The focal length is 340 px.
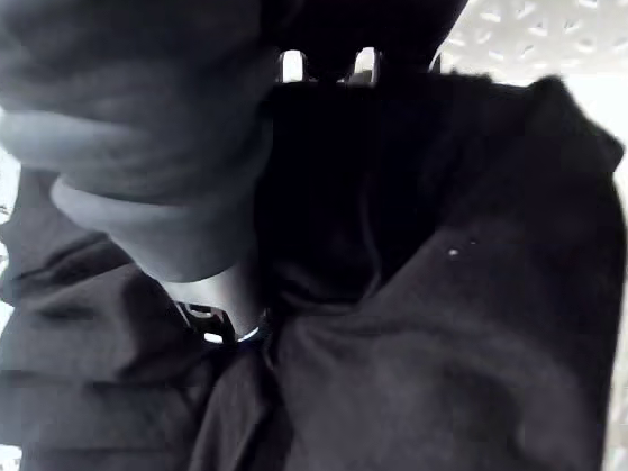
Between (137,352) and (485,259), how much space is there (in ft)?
0.29

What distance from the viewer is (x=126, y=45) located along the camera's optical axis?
0.04 m

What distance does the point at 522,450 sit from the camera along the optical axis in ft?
0.22

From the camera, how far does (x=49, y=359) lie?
0.09 metres

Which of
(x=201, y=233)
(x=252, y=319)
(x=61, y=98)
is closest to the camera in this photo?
(x=61, y=98)

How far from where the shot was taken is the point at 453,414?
68 mm

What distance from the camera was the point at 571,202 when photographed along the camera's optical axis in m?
0.08

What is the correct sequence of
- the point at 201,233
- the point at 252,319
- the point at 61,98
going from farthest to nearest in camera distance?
the point at 252,319
the point at 201,233
the point at 61,98

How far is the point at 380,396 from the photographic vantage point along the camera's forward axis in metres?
0.07

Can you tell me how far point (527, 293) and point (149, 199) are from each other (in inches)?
3.05

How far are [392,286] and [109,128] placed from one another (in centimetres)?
6.4

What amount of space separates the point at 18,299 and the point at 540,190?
14.5 centimetres

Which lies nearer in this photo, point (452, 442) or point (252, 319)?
point (452, 442)

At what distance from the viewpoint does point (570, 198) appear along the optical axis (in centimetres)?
8.3

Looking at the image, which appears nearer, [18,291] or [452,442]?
[452,442]

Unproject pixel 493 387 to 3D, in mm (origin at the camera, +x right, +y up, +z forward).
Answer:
(37, -31, 70)

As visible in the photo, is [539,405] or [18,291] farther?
[18,291]

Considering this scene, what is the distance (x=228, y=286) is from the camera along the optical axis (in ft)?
0.25

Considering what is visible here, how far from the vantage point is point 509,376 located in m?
0.07

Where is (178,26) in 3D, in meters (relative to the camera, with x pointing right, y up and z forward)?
(-0.016, 0.024, 0.039)

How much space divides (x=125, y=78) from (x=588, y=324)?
95 millimetres

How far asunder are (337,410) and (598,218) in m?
0.07

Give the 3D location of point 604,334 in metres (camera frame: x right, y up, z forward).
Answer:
(0.061, -0.021, 0.073)
